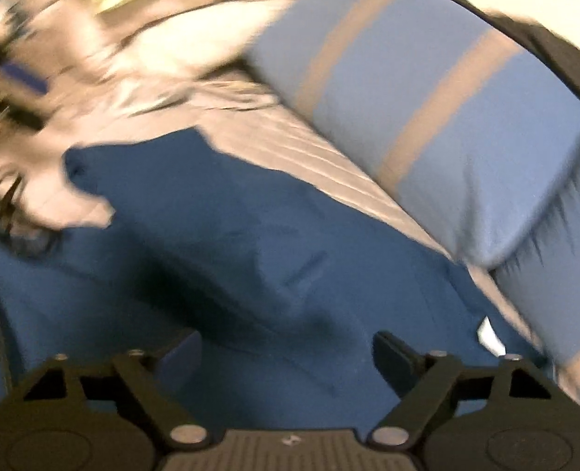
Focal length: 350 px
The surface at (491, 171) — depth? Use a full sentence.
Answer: From the viewpoint of this photo, the surface at (491, 171) is 386 millimeters away.
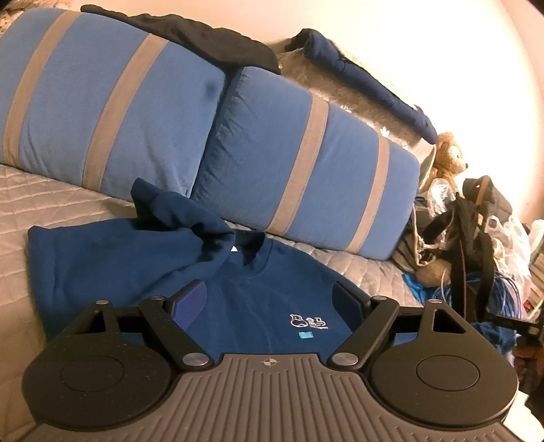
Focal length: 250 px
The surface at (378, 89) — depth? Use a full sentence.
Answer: From the viewpoint of this photo, the surface at (378, 89) is 500 millimeters away.
